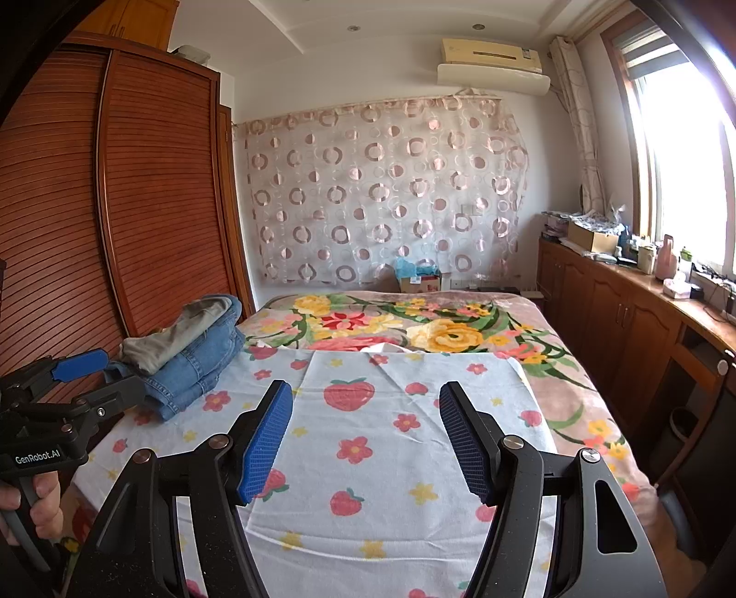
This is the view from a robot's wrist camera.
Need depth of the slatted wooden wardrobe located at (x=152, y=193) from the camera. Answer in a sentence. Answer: The depth of the slatted wooden wardrobe located at (x=152, y=193) is 33.6 in.
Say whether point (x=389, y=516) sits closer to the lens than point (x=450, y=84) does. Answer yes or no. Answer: Yes.
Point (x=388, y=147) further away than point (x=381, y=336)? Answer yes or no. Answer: Yes.
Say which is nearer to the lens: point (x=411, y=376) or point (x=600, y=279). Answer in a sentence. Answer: From the camera's viewpoint, the closer of point (x=411, y=376) and point (x=600, y=279) is point (x=411, y=376).
